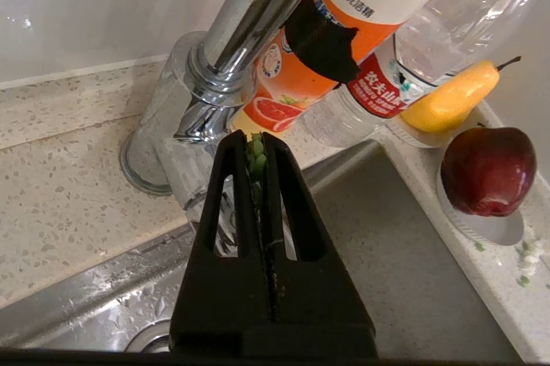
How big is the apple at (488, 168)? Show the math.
Actual size ≈ 8.3 cm
Opposite edges: (488, 128), (488, 216)
Size in pixels = 216 − 128 = 88 px
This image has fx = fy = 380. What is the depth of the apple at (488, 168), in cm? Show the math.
Distance = focal length × actual size / size in pixels = 380 × 8.3 / 88 = 35.8 cm
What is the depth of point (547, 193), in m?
0.42
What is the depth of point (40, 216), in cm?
23.3
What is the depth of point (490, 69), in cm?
35.8
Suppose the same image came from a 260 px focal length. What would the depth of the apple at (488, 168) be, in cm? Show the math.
Distance = focal length × actual size / size in pixels = 260 × 8.3 / 88 = 24.5 cm
